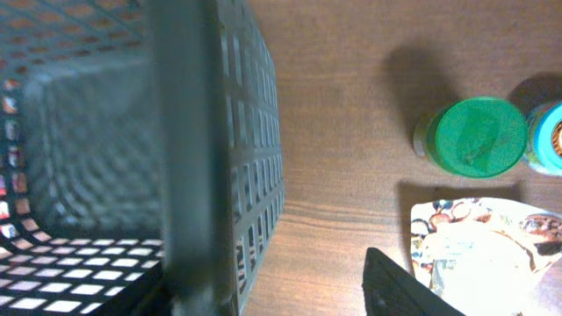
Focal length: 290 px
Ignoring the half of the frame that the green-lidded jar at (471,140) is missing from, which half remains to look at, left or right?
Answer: right
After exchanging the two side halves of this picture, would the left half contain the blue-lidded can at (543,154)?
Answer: yes
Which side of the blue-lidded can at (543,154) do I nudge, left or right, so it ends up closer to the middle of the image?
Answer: right
